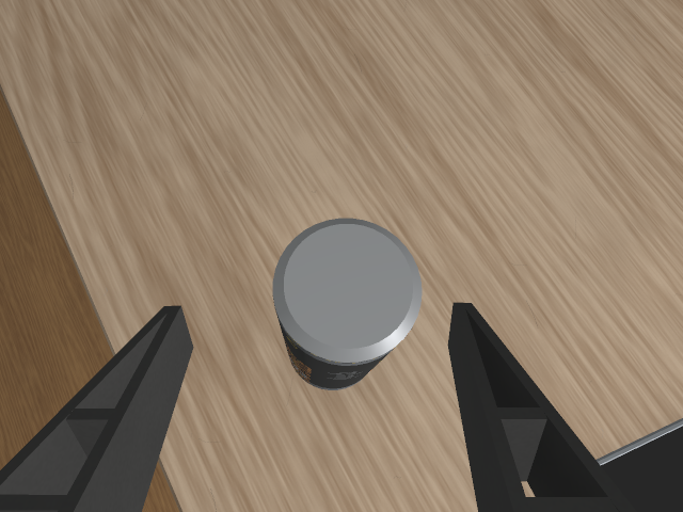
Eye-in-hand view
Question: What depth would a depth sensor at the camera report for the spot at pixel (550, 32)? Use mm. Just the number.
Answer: 388

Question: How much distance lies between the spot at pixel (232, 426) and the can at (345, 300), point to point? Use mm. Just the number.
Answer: 150

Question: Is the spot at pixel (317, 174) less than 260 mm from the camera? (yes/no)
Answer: No

